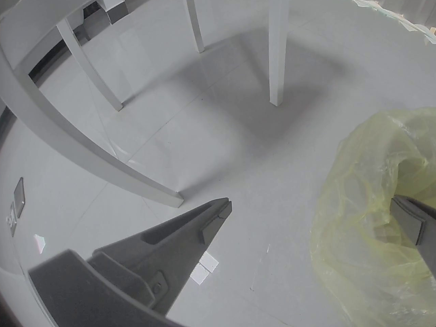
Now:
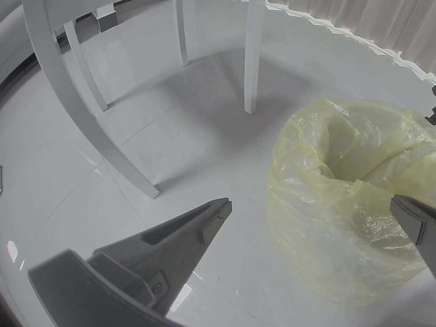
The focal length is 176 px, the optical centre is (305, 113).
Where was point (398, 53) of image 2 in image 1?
[431, 30]
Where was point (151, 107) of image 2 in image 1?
[167, 103]
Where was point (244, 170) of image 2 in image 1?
[273, 173]
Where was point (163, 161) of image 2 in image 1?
[185, 165]
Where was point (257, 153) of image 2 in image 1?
[287, 152]
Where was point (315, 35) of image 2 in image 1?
[341, 9]
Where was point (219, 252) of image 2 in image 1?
[250, 262]
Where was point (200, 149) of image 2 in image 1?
[223, 149]
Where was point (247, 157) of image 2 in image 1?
[276, 157]
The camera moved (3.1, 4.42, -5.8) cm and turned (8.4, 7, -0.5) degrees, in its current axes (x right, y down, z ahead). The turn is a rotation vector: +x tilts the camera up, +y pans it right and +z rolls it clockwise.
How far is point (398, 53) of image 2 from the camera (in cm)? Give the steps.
Same point in image 1: (431, 30)
Lens distortion: too large to triangulate
Depth by eye ~ 120.5 cm
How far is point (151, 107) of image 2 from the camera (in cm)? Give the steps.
Same point in image 1: (167, 103)
Lens distortion: too large to triangulate
Depth by eye ~ 42.3 cm
